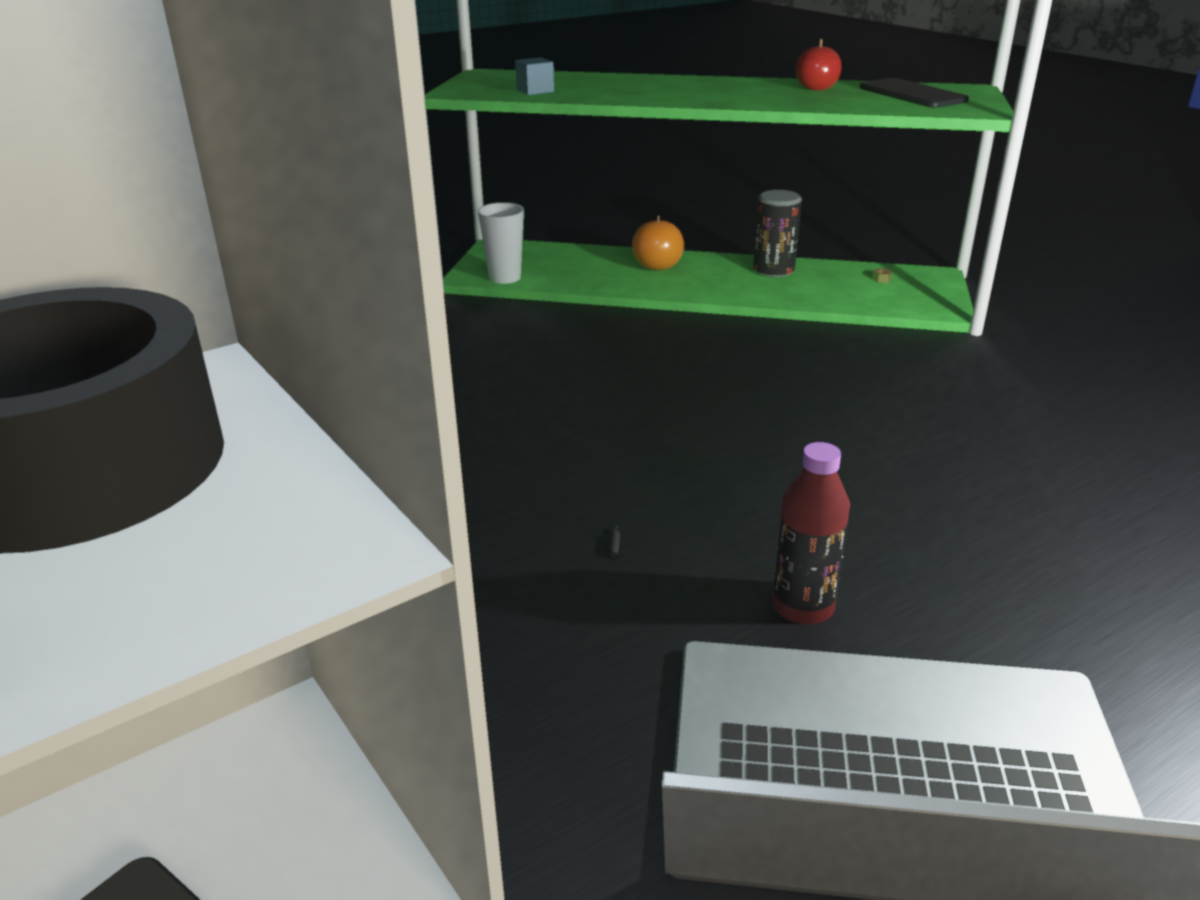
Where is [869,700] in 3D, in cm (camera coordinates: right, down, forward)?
(21.6, 20.1, 79.4)

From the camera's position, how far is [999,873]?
56.7 cm

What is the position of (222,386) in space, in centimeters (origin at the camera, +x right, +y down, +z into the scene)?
(-15.5, -2.6, 40.6)

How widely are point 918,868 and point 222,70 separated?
54.6 centimetres

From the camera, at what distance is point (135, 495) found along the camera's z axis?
0.320m

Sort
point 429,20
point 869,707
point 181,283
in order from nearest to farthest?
point 181,283 < point 869,707 < point 429,20

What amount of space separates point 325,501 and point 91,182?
16.4 cm

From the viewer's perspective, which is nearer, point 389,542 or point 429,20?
point 389,542

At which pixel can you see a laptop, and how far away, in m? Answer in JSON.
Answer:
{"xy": [907, 752], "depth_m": 0.748}

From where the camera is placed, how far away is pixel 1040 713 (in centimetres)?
78.1

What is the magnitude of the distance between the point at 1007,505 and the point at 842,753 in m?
0.422

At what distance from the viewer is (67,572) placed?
0.303 metres

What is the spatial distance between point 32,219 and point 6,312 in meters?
0.042

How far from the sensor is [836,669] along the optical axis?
2.705ft

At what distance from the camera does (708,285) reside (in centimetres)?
153.2

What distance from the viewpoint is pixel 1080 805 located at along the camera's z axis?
705mm

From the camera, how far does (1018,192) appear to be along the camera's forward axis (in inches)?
77.09

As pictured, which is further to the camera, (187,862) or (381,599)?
(187,862)
